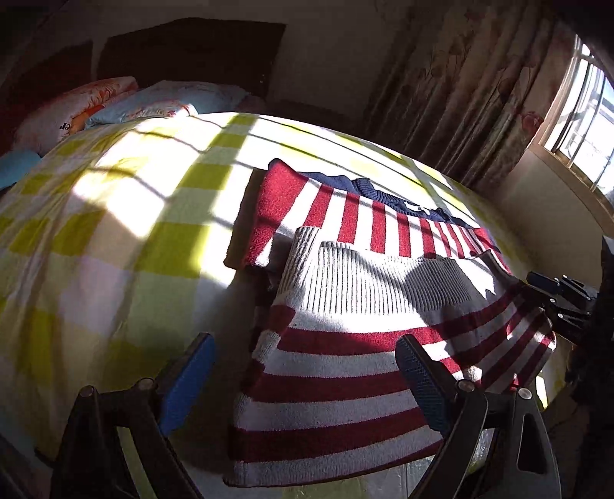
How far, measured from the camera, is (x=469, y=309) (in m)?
0.188

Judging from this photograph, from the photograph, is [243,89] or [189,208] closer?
[189,208]

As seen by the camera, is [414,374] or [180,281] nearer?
[414,374]

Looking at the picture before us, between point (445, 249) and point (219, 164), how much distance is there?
285 mm

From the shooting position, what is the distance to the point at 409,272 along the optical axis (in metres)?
0.192

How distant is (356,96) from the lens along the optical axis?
1340 mm

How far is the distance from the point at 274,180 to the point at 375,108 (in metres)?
1.490

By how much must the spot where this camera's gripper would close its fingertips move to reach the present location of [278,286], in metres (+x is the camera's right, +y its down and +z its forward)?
(-0.017, -0.022, 0.018)

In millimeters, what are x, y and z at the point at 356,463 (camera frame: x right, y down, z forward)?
(27, 106, 93)

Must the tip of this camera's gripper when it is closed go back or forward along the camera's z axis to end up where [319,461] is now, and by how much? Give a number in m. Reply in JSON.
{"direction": "back", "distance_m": 0.039}

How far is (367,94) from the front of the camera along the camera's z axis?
4.323 feet

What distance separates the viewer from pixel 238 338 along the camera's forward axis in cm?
13.6

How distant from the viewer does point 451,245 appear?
0.871 ft

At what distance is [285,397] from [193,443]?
58 millimetres

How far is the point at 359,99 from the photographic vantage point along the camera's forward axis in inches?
53.37

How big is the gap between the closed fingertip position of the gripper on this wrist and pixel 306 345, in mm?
12

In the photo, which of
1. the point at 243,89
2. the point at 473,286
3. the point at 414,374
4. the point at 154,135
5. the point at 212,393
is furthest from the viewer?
the point at 243,89

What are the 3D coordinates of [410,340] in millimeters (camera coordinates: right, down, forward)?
(49, 35, 101)

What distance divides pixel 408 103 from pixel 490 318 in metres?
1.243

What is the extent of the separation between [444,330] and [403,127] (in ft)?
4.038

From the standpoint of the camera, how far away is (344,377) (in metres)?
0.128

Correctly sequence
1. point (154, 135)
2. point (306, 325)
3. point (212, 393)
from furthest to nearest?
point (154, 135) > point (306, 325) > point (212, 393)

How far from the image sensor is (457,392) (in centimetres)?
6.4

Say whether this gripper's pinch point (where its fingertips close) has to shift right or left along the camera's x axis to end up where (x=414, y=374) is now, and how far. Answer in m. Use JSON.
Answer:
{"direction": "right", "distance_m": 0.047}

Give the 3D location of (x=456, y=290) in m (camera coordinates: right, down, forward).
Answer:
(0.146, 0.024, 0.196)

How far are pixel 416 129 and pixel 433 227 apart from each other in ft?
3.188

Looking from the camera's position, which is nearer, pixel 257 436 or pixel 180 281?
pixel 257 436
